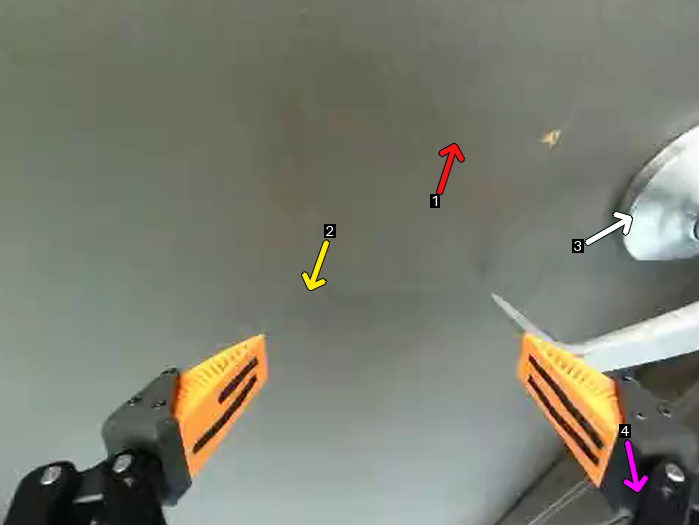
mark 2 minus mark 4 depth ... 115 millimeters
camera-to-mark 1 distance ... 149 millimeters
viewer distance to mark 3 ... 162 millimeters
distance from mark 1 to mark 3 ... 103 millimeters
